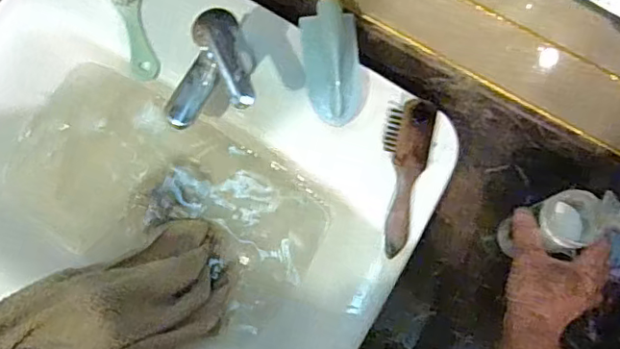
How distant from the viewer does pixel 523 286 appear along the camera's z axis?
545mm

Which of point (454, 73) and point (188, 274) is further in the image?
point (454, 73)

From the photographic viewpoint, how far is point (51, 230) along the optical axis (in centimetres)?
63.5

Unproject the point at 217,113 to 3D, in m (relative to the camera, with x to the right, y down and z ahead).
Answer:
(-0.103, -0.068, 0.617)

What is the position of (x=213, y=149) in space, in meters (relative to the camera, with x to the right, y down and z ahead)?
(-0.119, -0.031, 0.685)

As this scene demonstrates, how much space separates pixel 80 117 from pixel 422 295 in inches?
18.36

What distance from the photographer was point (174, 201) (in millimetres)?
635

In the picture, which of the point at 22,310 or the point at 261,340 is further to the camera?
the point at 261,340

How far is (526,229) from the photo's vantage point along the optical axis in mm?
597

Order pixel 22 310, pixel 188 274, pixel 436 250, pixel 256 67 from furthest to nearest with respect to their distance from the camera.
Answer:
pixel 436 250 → pixel 256 67 → pixel 188 274 → pixel 22 310

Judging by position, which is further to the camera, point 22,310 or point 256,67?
point 256,67

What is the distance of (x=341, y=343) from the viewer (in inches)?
22.95

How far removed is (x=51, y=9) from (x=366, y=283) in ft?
1.549

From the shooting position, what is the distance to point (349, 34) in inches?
23.21

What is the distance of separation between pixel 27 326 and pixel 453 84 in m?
0.503

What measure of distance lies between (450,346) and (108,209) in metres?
0.437

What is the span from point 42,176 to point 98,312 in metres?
0.275

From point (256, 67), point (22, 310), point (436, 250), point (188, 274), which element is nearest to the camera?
point (22, 310)

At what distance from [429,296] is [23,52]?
560mm

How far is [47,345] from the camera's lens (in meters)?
0.421

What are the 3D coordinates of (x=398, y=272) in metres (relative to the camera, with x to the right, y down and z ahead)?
(0.093, 0.103, 0.588)

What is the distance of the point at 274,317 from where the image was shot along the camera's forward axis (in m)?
0.615

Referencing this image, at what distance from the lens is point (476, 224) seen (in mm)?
706
